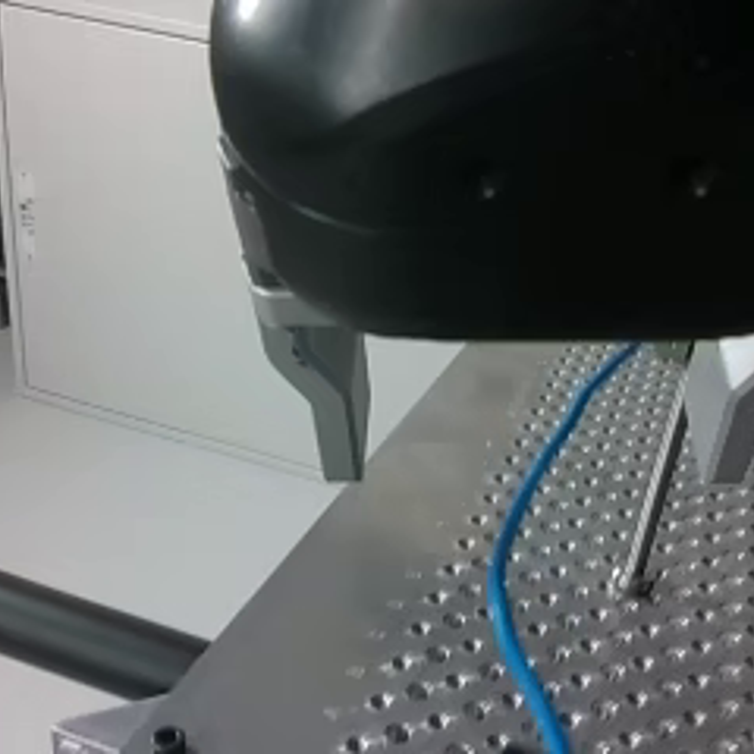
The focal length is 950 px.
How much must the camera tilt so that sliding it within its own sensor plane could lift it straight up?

~26°

